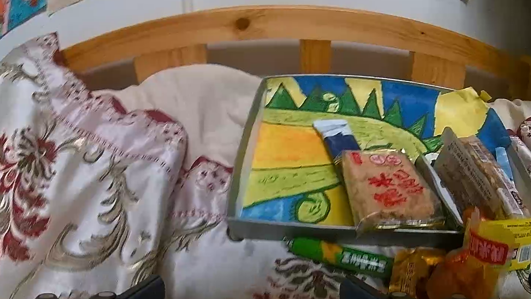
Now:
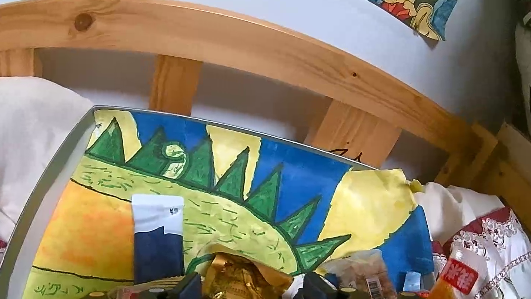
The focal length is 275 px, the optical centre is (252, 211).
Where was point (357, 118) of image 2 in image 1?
[434, 62]
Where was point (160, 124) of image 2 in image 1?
[315, 82]
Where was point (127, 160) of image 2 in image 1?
[299, 106]
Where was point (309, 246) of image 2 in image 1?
[430, 139]
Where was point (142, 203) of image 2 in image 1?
[321, 124]
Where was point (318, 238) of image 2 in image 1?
[434, 135]
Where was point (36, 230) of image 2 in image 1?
[251, 146]
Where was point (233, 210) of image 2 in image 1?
[378, 124]
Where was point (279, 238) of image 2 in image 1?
[410, 135]
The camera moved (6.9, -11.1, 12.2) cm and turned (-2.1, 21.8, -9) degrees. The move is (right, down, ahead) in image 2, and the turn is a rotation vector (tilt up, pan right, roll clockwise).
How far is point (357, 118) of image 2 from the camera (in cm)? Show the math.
Same point in image 1: (434, 62)
Lens distortion: too large to triangulate
Depth by eye ≈ 29.8 cm
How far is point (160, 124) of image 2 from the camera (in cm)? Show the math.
Same point in image 1: (315, 82)
Lens distortion: too large to triangulate
Depth by eye ≈ 24.6 cm
